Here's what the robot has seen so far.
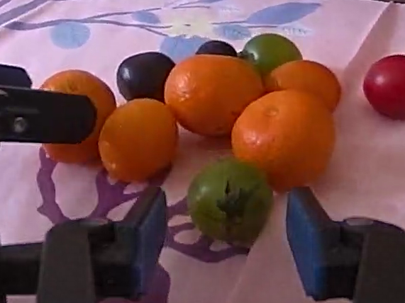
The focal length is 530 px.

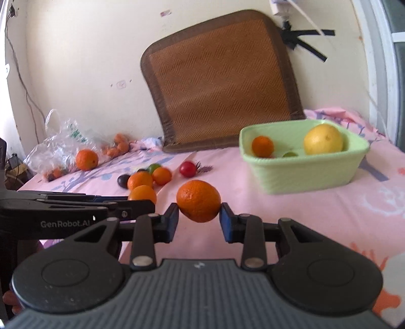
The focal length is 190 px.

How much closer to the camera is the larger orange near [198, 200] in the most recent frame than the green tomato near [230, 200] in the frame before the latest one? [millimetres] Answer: 35 mm
